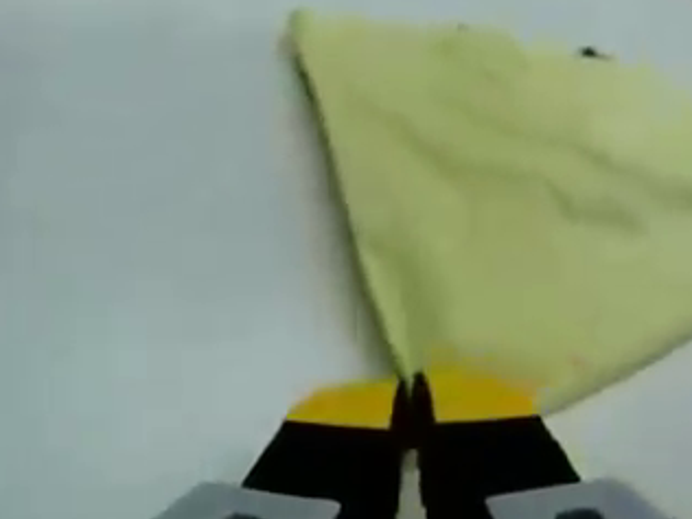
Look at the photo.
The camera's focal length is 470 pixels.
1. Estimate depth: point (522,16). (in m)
0.333 meters
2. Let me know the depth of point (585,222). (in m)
0.184 meters
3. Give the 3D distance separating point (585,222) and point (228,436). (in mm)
164 millimeters
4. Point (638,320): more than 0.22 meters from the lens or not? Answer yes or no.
no
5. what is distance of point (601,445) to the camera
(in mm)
133 millimeters
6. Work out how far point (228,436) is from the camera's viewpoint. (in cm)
11.8 centimeters
